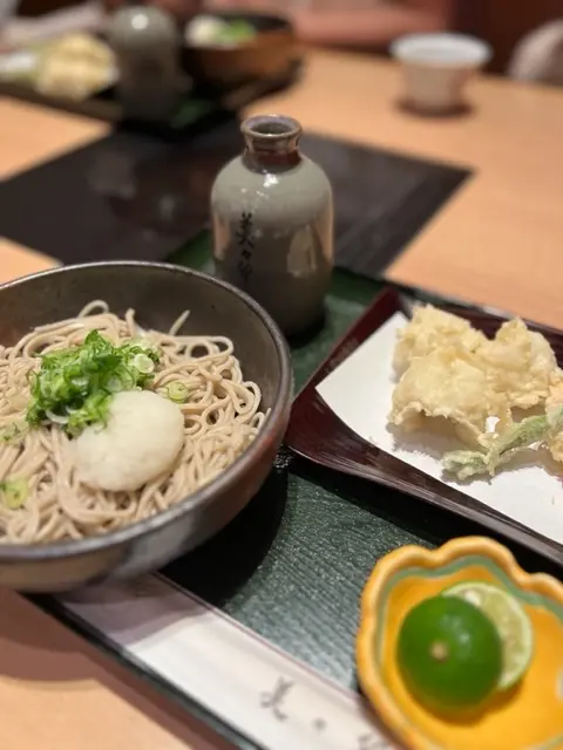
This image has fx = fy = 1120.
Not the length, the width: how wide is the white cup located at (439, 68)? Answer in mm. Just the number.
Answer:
78
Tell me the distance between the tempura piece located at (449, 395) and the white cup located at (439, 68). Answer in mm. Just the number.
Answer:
420
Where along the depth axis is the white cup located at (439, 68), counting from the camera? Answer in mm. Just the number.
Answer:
949
